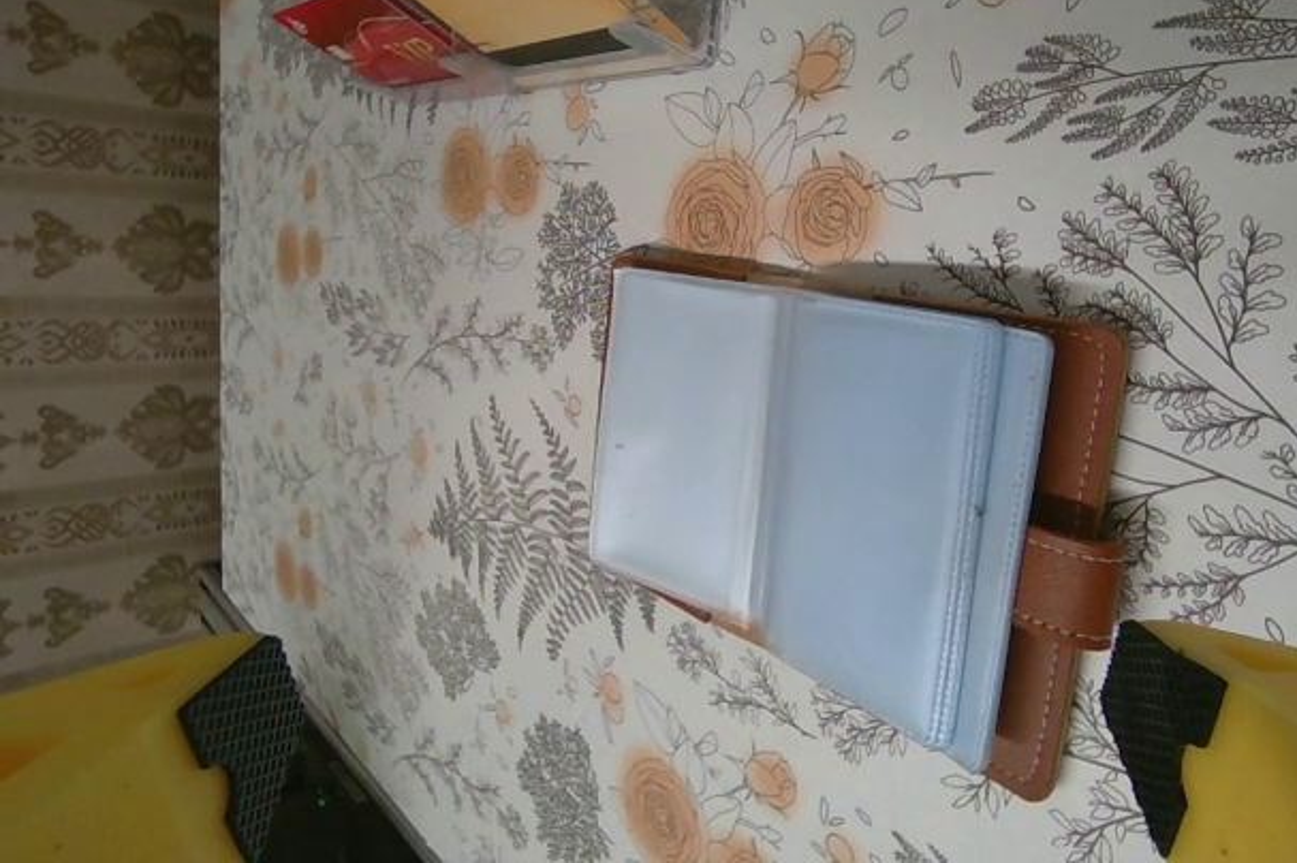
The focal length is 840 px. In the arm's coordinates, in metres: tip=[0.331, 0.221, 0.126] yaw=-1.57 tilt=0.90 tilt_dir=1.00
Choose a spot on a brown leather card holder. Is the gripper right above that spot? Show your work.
Brown leather card holder: pixel (1071, 558)
Spot straight below the gripper: (1081, 521)
Error right in the image ≈ 0.000 m
Error up in the image ≈ -0.006 m
Image right, in the arm's axes = (cos(yaw), sin(yaw)) = (cos(-1.57), sin(-1.57)) = (0.001, -1.000)
Image up, in the arm's axes = (-sin(yaw), cos(yaw)) = (1.000, 0.001)
Move = error right * image right + error up * image up = 0.000 * (0.001, -1.000) + (-0.006) * (1.000, 0.001) = (-0.006, 0.000) m
Target = tip + move = (0.331, 0.221) + (-0.006, 0.000) = (0.325, 0.221) m
Distance to move = sqrt((-0.006)^2 + 0.000^2) = 0.006 m
Lined up (within 0.02 m)? 0.006 < 0.02, so yes
